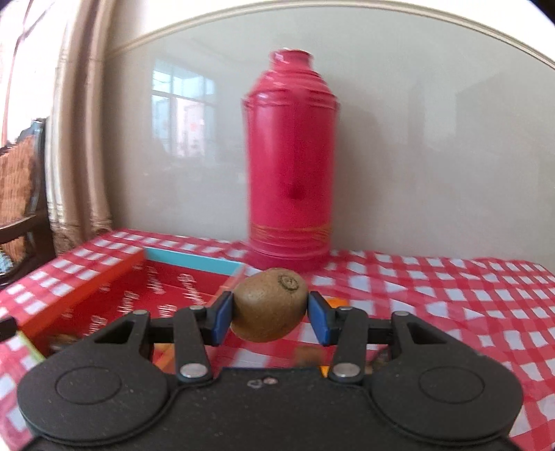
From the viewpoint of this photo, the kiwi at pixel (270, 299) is twelve centimetres away.
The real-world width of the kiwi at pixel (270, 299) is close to four centimetres.
